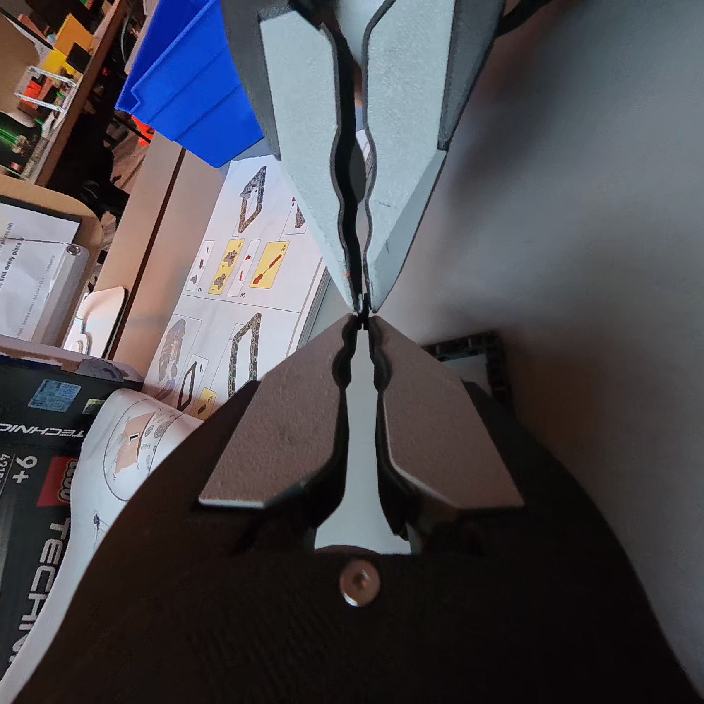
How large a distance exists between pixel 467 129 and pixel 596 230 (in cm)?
10.8

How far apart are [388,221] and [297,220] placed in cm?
17.3

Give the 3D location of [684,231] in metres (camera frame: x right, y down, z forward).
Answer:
(0.131, -0.047, 0.125)

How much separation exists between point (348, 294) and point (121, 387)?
0.29 meters

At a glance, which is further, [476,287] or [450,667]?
[476,287]

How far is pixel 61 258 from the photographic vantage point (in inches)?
14.57

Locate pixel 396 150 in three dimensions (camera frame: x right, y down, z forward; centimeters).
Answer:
(1.5, -6.7, 11.0)

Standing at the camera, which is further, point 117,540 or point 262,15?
point 262,15

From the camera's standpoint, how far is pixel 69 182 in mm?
1509

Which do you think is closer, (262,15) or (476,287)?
(262,15)

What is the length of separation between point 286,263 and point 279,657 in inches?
9.71

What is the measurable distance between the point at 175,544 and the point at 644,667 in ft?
0.24

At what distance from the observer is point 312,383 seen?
0.313ft

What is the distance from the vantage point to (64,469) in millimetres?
305

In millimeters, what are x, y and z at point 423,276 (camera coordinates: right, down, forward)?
(42, -44, 190)

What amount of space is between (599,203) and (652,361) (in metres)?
0.08

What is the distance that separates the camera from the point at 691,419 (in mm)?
109

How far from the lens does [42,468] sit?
0.29 meters

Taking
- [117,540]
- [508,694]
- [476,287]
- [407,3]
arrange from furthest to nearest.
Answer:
[476,287]
[407,3]
[117,540]
[508,694]

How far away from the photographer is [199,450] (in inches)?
3.02

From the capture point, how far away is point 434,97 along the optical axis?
10.1 cm

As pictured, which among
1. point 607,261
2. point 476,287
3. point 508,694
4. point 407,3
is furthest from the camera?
point 476,287

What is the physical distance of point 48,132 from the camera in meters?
1.49
